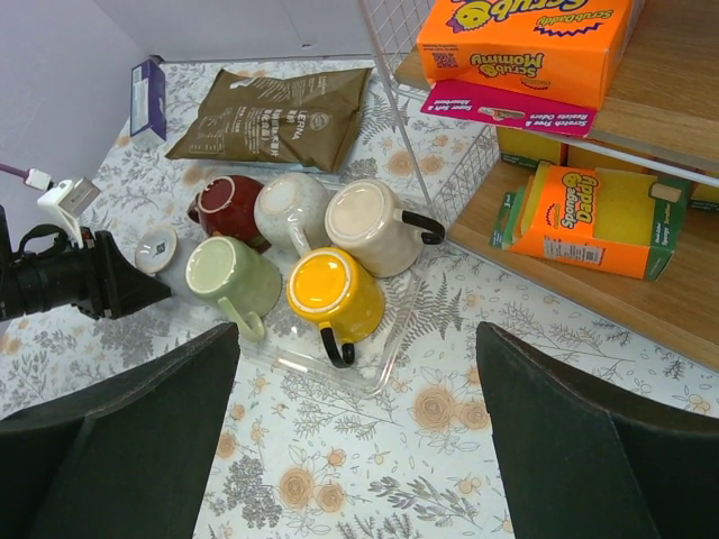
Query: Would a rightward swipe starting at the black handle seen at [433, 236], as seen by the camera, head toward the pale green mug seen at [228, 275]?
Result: no
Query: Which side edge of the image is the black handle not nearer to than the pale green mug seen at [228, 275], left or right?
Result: left
